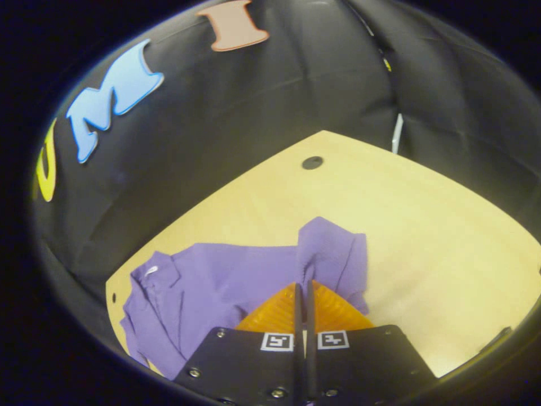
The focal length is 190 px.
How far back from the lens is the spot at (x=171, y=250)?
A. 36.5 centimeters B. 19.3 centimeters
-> A
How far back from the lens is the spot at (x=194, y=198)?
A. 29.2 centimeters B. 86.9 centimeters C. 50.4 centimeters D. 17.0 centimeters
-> C
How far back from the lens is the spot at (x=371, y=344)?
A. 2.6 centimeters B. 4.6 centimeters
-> B
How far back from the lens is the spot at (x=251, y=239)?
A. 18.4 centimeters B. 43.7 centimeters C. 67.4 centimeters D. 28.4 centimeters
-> D
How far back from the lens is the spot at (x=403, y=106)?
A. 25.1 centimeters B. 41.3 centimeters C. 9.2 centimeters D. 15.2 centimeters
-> B
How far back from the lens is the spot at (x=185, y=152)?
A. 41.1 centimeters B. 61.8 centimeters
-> A
